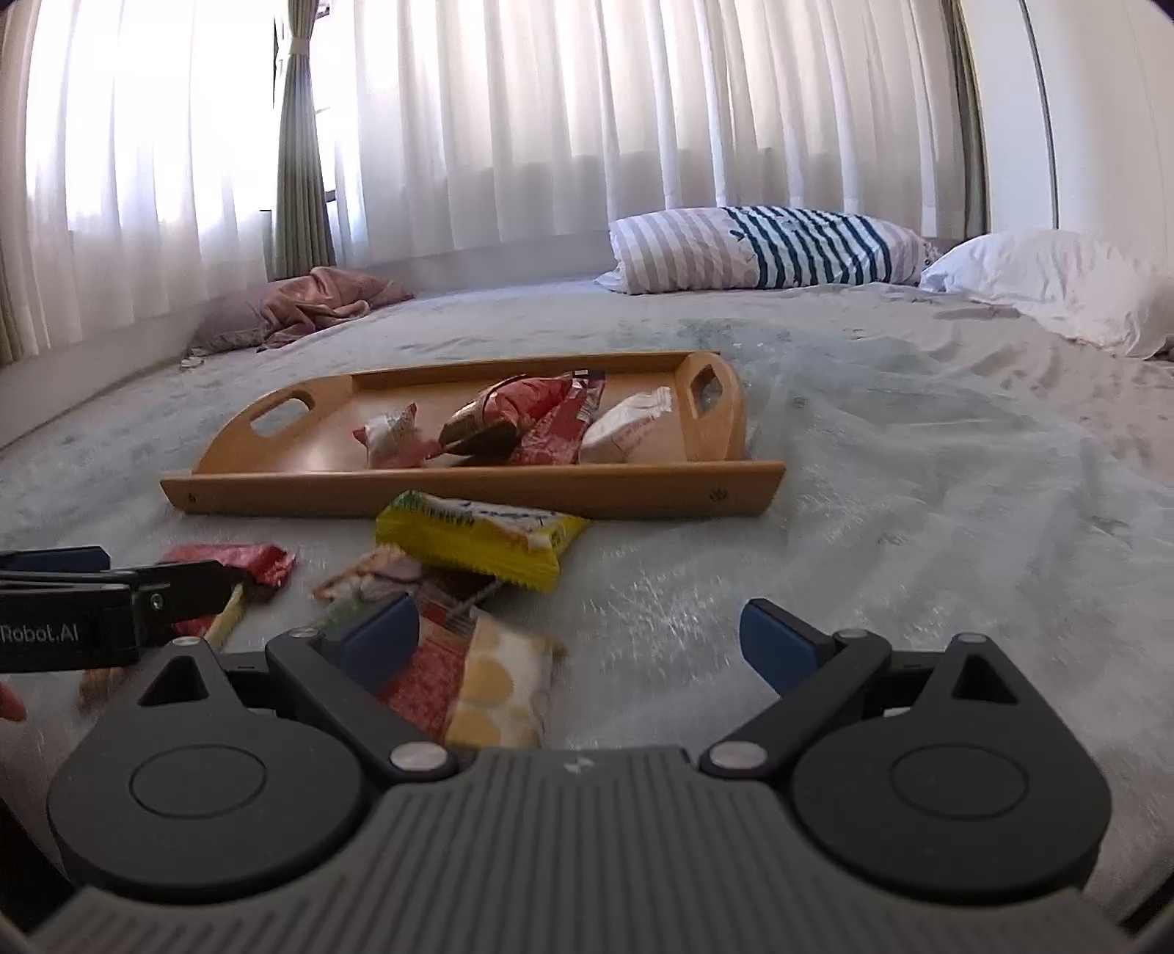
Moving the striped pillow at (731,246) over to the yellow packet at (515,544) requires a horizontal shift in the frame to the left.
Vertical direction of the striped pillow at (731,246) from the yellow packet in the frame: up
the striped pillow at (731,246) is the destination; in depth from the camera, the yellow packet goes farther
